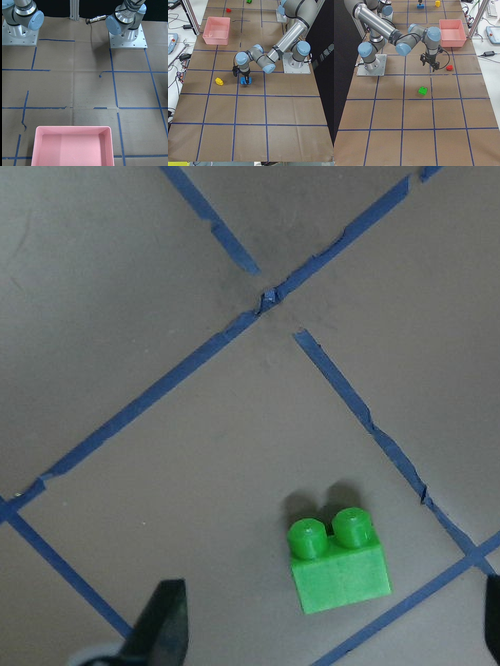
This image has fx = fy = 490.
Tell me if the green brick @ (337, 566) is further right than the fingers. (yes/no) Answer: yes
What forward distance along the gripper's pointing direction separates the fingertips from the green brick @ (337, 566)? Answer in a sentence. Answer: The forward offset of the green brick @ (337, 566) from the gripper's fingertips along the gripper's axis is 159 mm.
